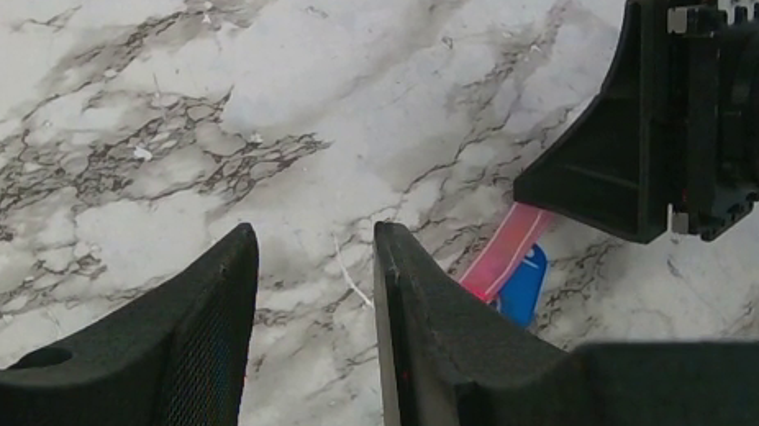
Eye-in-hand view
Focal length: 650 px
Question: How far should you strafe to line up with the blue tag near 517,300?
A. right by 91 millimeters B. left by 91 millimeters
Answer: A.

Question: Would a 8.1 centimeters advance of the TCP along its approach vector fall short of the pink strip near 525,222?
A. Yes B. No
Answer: A.

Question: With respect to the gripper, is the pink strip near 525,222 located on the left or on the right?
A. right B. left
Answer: A.

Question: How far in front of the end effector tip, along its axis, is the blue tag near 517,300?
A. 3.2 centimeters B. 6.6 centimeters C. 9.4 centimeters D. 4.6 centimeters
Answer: B.

